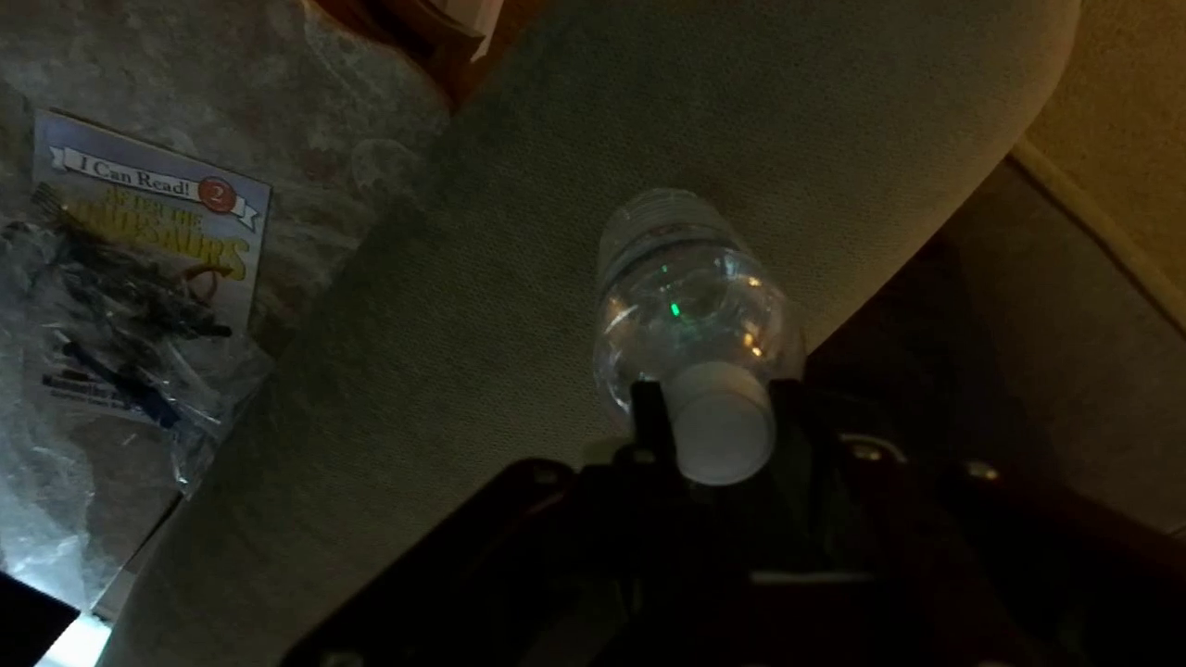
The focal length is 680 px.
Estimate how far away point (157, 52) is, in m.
0.453
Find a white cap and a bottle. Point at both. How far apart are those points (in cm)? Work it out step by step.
White cap: at (718, 399), depth ≈ 16.1 cm
Bottle: at (698, 327), depth ≈ 19.5 cm
Offset in the image plane ≈ 1.8 cm
Depth offset = 19.5 - 16.1 = 3.4 cm
Distance = √(offset in the image plane² + depth offset²) = √(1.8² + 3.4²) = 3.8 cm
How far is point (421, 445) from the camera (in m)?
0.412
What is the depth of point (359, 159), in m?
0.484
